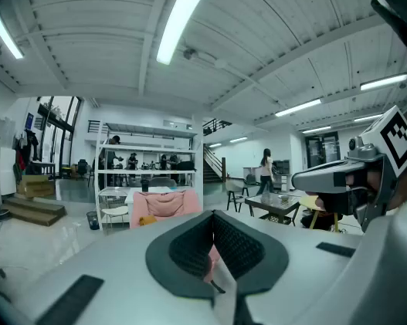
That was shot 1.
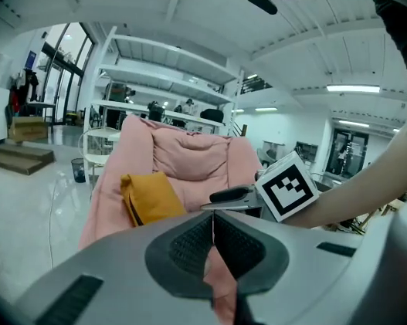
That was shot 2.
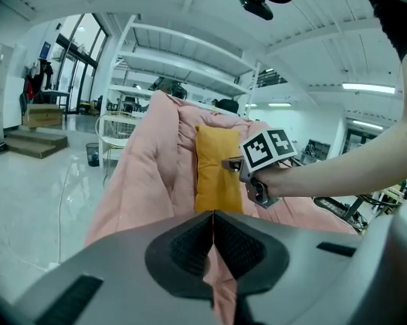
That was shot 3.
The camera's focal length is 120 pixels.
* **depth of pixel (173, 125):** 0.43 meters
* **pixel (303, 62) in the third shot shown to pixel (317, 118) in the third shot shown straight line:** 2.47 meters
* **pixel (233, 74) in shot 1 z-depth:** 1.91 meters
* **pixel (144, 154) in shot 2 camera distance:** 0.41 meters
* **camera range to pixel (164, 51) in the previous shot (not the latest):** 1.16 meters
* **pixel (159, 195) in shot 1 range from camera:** 1.18 meters
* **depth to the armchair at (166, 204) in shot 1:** 1.14 meters
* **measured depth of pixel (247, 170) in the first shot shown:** 5.34 meters
